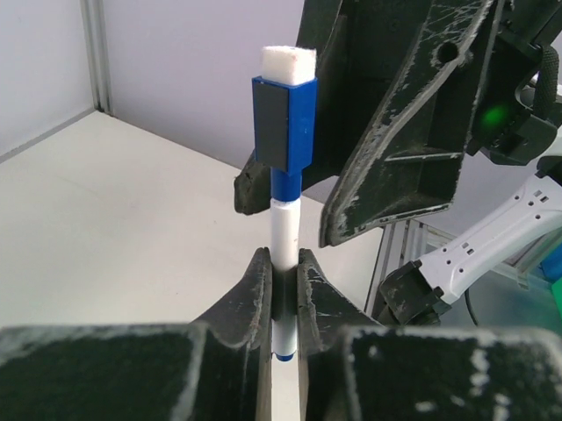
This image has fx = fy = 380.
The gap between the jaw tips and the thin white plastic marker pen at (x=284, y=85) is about 76 mm.
